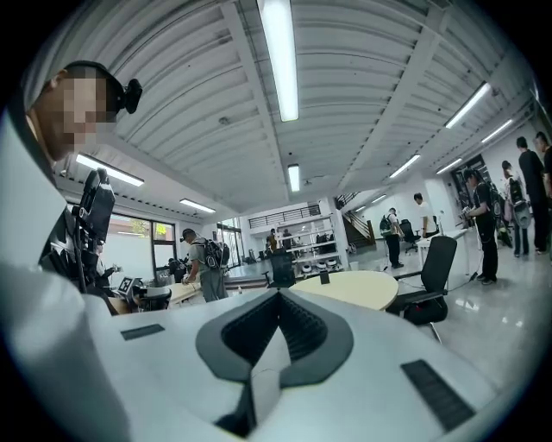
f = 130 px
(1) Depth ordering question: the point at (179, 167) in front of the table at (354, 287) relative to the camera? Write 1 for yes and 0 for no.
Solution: 0
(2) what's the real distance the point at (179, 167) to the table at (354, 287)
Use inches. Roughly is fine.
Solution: Straight line: 123in.
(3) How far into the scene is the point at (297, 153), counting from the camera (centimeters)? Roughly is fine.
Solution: Close to 238cm.
